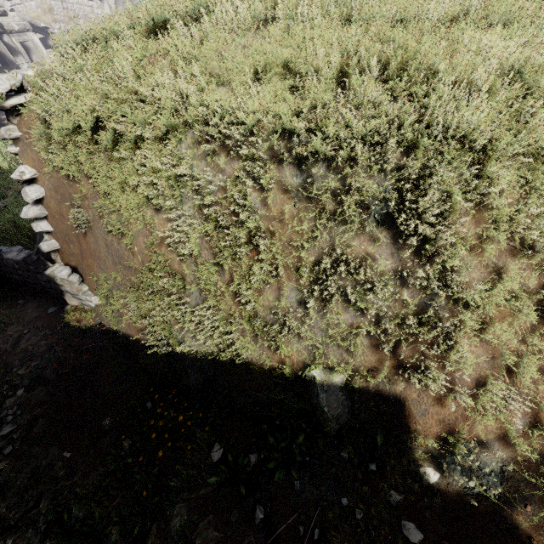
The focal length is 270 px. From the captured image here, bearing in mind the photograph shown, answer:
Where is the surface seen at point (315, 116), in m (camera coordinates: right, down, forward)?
(0.37, -1.33, 2.32)

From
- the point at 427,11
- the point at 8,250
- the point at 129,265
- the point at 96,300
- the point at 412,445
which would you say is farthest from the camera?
the point at 8,250

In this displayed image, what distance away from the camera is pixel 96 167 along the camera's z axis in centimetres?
313

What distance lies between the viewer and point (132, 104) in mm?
2631

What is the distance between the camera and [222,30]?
8.64 feet

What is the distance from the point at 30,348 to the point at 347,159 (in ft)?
16.4

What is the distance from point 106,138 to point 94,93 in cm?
58

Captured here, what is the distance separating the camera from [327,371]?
2518 mm

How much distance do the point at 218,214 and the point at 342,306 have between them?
1447 mm

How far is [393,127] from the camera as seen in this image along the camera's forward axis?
2139 millimetres

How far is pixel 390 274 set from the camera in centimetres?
226

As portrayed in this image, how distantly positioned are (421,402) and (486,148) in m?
2.06

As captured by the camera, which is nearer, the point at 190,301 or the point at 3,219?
the point at 190,301

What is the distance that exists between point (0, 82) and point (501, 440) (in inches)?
245

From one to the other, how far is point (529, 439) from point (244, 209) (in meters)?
2.92

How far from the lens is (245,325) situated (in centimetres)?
271

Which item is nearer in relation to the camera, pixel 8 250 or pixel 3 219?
pixel 8 250

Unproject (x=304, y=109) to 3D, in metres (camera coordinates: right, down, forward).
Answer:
(0.26, -1.31, 2.19)

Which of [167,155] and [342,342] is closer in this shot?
[342,342]

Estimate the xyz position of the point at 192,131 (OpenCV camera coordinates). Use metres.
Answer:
(-0.76, -1.34, 2.59)

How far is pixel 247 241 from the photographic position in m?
2.70

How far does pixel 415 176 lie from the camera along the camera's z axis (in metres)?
2.12

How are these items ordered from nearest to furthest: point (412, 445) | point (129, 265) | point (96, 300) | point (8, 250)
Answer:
1. point (412, 445)
2. point (129, 265)
3. point (96, 300)
4. point (8, 250)
